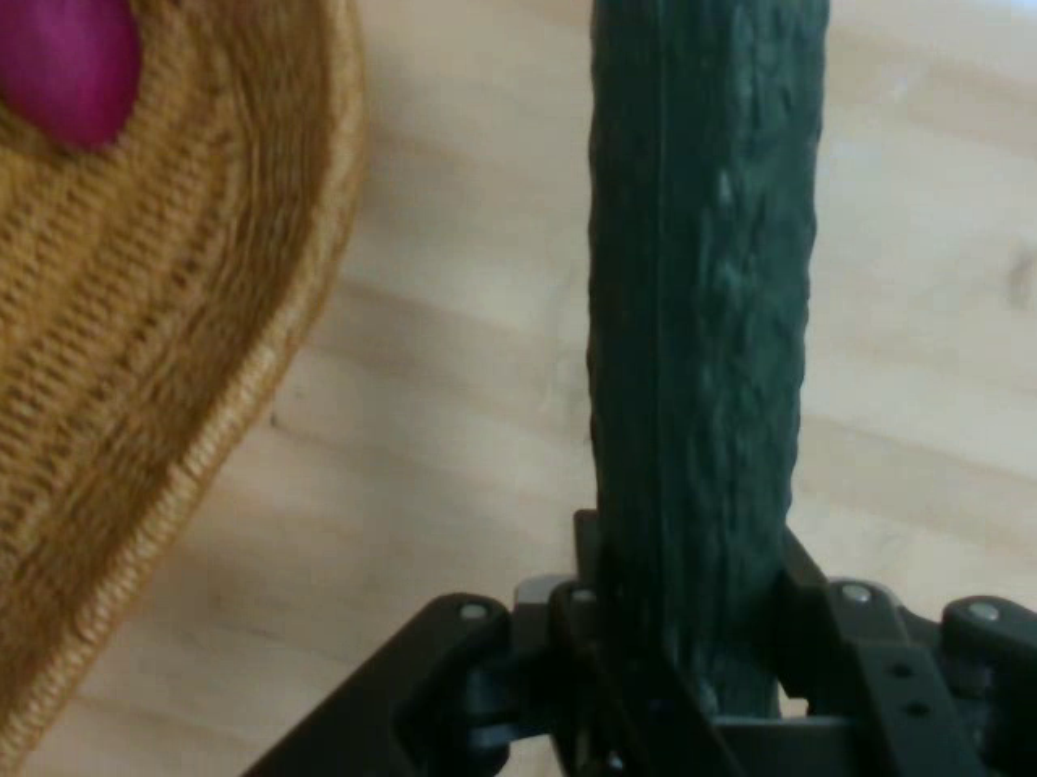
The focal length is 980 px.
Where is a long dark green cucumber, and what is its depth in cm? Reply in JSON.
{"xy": [705, 322], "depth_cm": 13.3}
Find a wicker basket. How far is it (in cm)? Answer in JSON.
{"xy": [145, 407], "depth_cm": 28.4}
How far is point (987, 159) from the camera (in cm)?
30.5
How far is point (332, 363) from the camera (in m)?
0.295
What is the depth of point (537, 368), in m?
0.298
